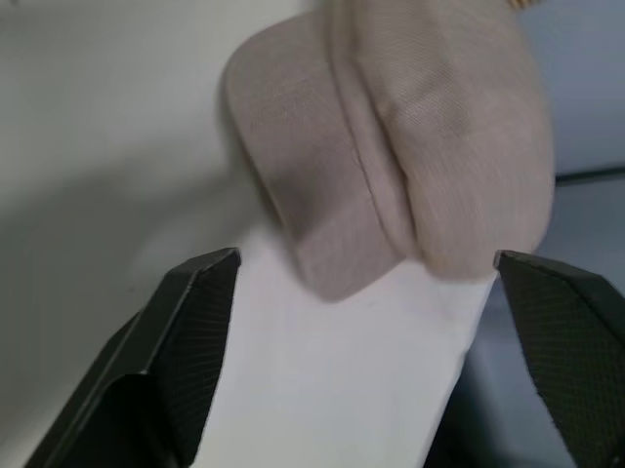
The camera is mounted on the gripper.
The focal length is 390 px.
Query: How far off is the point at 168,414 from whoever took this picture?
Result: ~6.2 centimeters
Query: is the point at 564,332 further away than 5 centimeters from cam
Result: Yes
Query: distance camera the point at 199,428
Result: ~7.2 centimeters
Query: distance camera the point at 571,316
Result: ~7.3 centimeters
